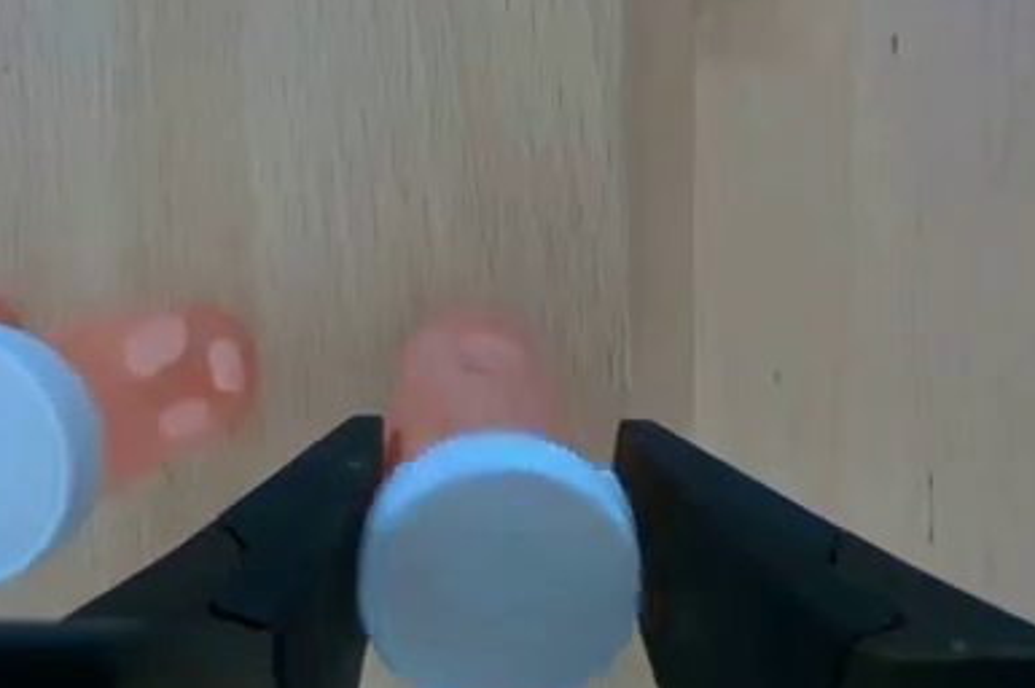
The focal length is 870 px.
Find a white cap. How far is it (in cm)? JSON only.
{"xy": [498, 560], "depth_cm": 7.7}
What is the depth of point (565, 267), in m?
0.14
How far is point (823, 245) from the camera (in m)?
0.27
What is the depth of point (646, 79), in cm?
27.6
